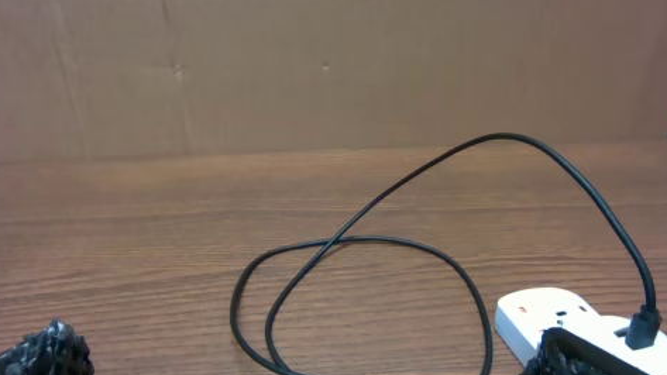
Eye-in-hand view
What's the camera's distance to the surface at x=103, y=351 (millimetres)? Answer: about 329 mm
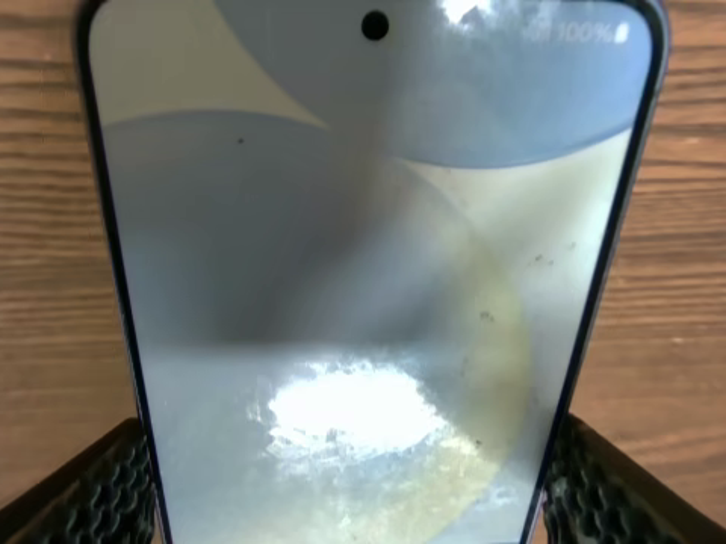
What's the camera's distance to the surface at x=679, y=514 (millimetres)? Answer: about 66 mm
